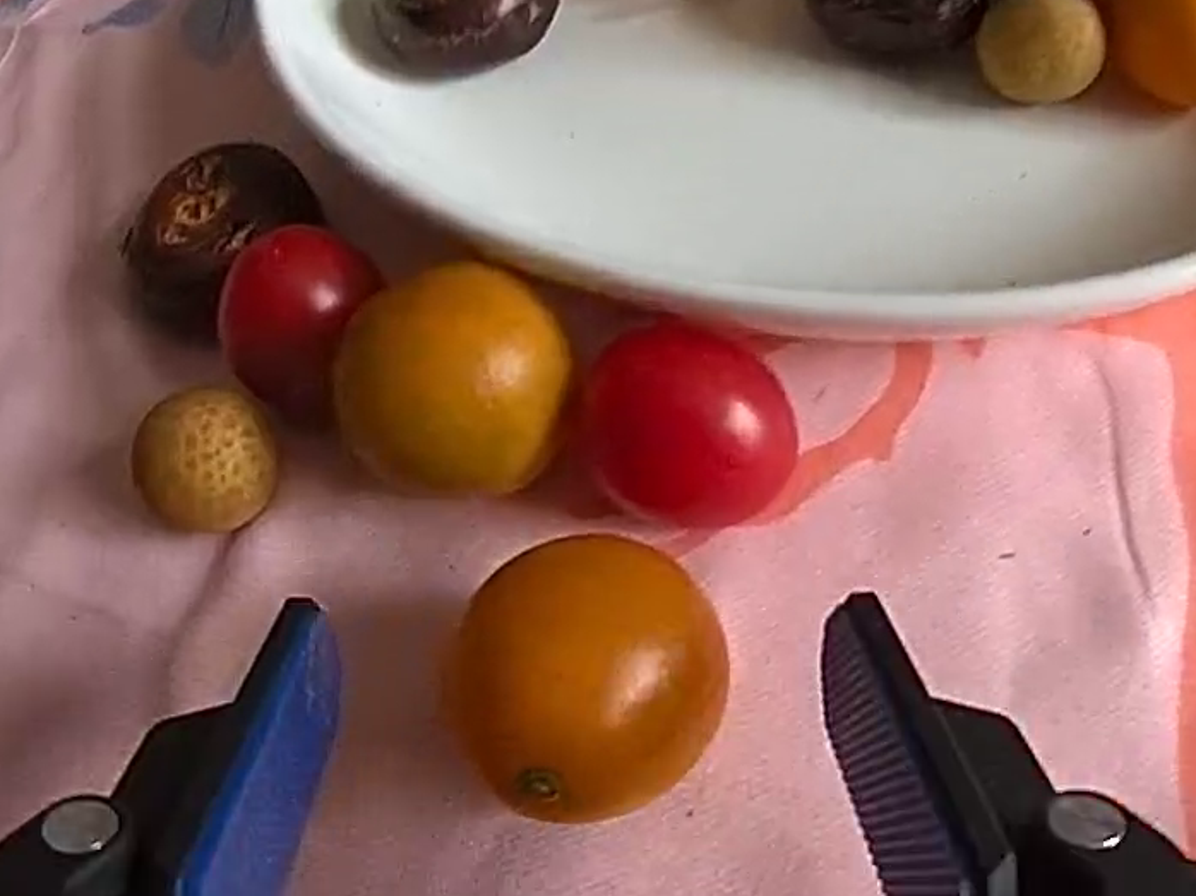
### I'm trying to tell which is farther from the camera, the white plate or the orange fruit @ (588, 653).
The white plate

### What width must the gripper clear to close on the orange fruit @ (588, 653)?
0.034 m

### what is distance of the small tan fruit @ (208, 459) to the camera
0.156 m

